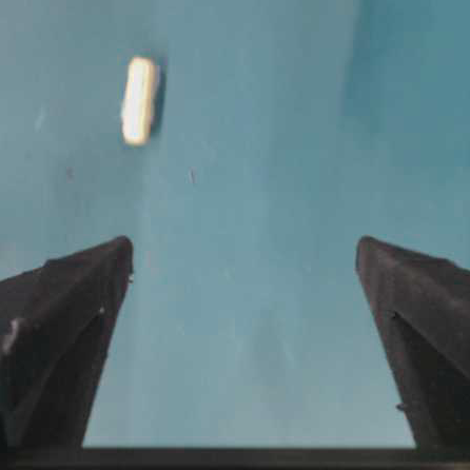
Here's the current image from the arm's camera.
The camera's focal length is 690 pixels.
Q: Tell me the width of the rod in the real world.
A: roughly 11mm
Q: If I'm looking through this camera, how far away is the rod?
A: roughly 221mm
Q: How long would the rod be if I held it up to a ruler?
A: roughly 28mm
